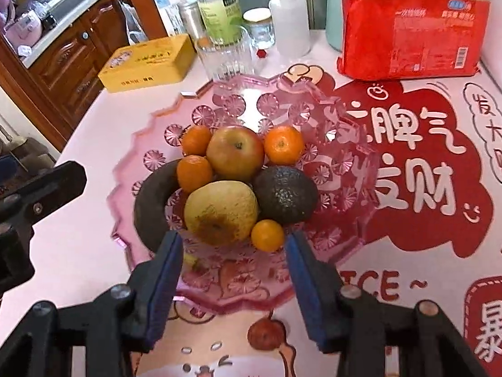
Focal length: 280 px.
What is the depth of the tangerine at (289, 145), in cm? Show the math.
Actual span ≈ 4.4 cm
Opposite edges: (264, 145), (304, 145)
Apparent span = 304 − 264 = 40 px
Depth = focal length × actual span / apparent span = 280 × 4.4 / 40 = 30.8 cm
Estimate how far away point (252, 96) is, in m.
0.345
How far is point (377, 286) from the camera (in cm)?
23.1
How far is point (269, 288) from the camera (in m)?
0.200
